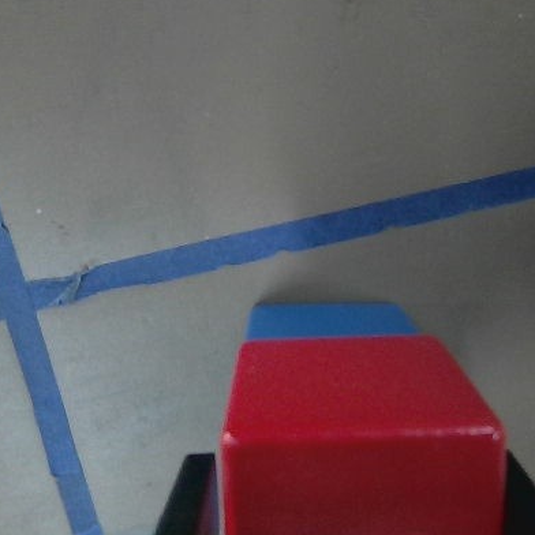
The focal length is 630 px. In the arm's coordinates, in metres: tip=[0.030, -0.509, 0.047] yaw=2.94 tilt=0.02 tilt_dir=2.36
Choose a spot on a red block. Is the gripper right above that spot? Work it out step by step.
Red block: pixel (360, 472)
Where the gripper would land: (332, 407)
Offset right in the image ≈ -0.001 m
Offset up in the image ≈ 0.025 m (measured in the arm's xy plane; from this camera angle, the point appears below the landing spot)
Image right, in the arm's axes = (cos(yaw), sin(yaw)) = (cos(2.94), sin(2.94)) = (-0.980, 0.200)
Image up, in the arm's axes = (-sin(yaw), cos(yaw)) = (-0.200, -0.980)
Move = offset right × image right + offset up × image up = -0.001 × (-0.980, 0.200) + 0.025 × (-0.200, -0.980) = (-0.004, -0.025) m
New position = tip + move = (0.030, -0.509) + (-0.004, -0.025) = (0.026, -0.534) m
Distance to move = √((-0.004)² + (-0.025)²) = 0.025 m
Lined up (within 0.02 m)? 0.025 ≥ 0.02, so no
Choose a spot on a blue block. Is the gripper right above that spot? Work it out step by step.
Blue block: pixel (330, 320)
Where the gripper would land: (332, 407)
Offset right in the image ≈ -0.001 m
Offset up in the image ≈ 0.034 m
Image right, in the arm's axes = (cos(yaw), sin(yaw)) = (cos(2.94), sin(2.94)) = (-0.980, 0.200)
Image up, in the arm's axes = (-sin(yaw), cos(yaw)) = (-0.200, -0.980)
Move = offset right × image right + offset up × image up = -0.001 × (-0.980, 0.200) + 0.034 × (-0.200, -0.980) = (-0.006, -0.034) m
New position = tip + move = (0.030, -0.509) + (-0.006, -0.034) = (0.024, -0.543) m
Distance to move = √((-0.006)² + (-0.034)²) = 0.035 m
Lined up (within 0.02 m)? 0.035 ≥ 0.02, so no
